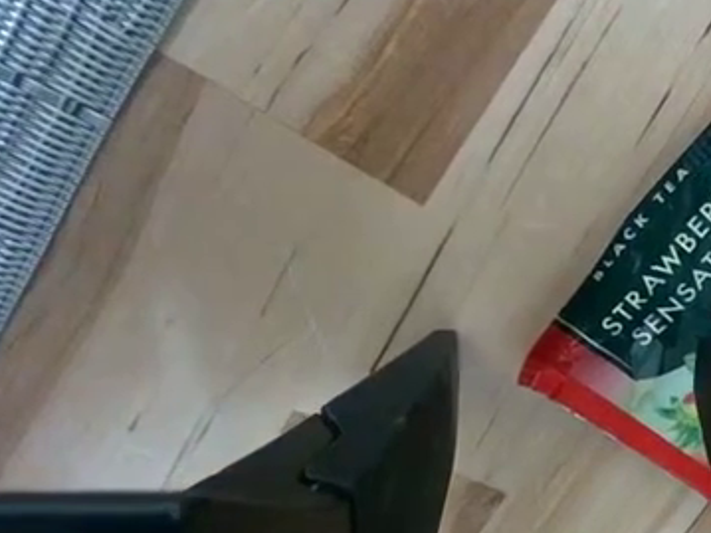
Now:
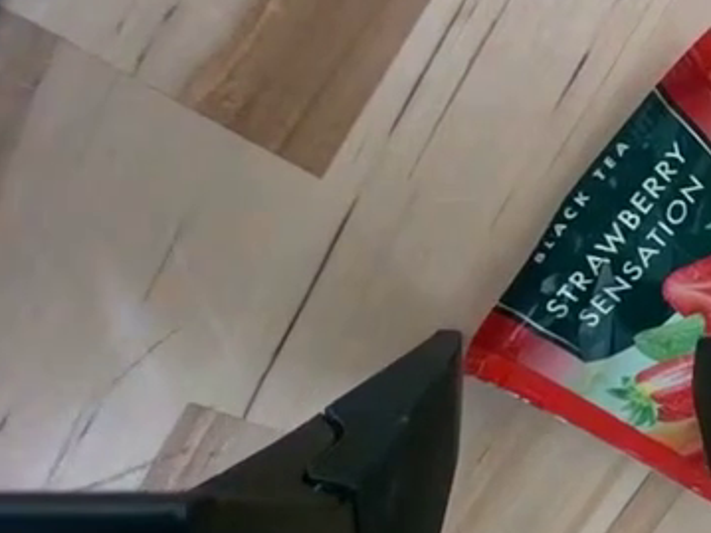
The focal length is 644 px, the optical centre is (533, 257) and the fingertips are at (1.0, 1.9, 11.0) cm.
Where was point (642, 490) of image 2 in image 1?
[706, 513]
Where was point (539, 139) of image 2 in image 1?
[622, 170]
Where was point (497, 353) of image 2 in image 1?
[553, 366]
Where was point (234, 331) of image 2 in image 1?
[336, 346]
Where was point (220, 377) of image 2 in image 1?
[322, 388]
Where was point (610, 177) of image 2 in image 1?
[669, 201]
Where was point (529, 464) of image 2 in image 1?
[600, 482]
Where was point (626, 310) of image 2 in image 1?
[678, 330]
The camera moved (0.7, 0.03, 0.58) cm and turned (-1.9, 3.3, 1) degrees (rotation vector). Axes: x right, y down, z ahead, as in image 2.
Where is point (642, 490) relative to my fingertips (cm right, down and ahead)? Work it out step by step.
In image 1: (706, 513)
Lens distortion: small
Corrected for the turn = (706, 513) rotated by (1.9, -3.3, -1) degrees = (669, 483)
Parallax in x = 669 - 642 = 27 px
Pixels from centre = 669 - 533 = 136 px
Depth = (focal length * move right - pixels from centre * move ahead) / parallax = (644 * 0.7 - 136 * 0.58) / 27 = (450.8 - 78.88) / 27 = 371.92 / 27 = 13.8 cm
Right of the camera = (x - centre x) * depth / focal length = (642 - 533) * 13.8 / 644 = 2.3 cm
Down from the camera = (y - centre y) * depth / focal length = (490 - 257) * 13.8 / 644 = 5.0 cm
From the fingertips = (right, down, depth) - fingertips = (2.3, 5.0, 13.8) - (1.0, 1.9, 11.0) = (1.3, 3.1, 2.8) cm
Would closing now pinch that exact spot? no
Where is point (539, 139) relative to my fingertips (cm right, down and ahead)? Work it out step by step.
In image 1: (622, 170)
Lens distortion: small
Corrected for the turn = (622, 170) rotated by (1.9, -3.3, -1) degrees = (583, 148)
Parallax in x = 583 - 539 = 44 px
Pixels from centre = 583 - 533 = 50 px
Depth = (focal length * move right - pixels from centre * move ahead) / parallax = (644 * 0.7 - 50 * 0.58) / 44 = (450.8 - 29) / 44 = 421.8 / 44 = 9.6 cm
Right of the camera = (x - centre x) * depth / focal length = (539 - 533) * 9.6 / 644 = 0.1 cm
Down from the camera = (y - centre y) * depth / focal length = (139 - 257) * 9.6 / 644 = -1.8 cm
From the fingertips = (right, down, depth) - fingertips = (0.1, -1.8, 9.6) - (1.0, 1.9, 11.0) = (-0.9, -3.7, -1.4) cm
Would closing now pinch that exact spot? no
